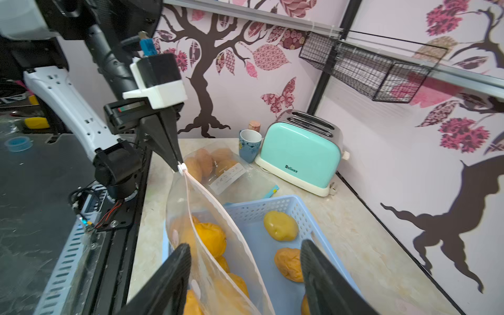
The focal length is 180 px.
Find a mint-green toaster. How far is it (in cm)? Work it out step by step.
Position in the image: (300, 154)
Edges: (265, 134), (338, 164)
Apparent size = √((338 - 265)² + (164 - 134)²) = 79 px
Actual size ≈ 24.0 cm
Depth = focal length × actual size / apparent size = 180 × 24.0 / 79 = 54.7 cm
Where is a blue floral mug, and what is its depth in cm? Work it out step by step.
Position in the image: (251, 138)
Edges: (244, 159), (252, 130)
Apparent size = √((252 - 244)² + (159 - 130)²) = 30 px
Actual size ≈ 10.8 cm
Depth = focal length × actual size / apparent size = 180 × 10.8 / 30 = 64.8 cm
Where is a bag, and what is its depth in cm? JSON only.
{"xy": [228, 183], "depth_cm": 52.8}
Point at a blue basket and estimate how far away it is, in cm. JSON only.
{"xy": [286, 291], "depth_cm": 37.5}
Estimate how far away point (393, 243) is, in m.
0.516
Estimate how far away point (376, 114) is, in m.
0.613
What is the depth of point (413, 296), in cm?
41.3
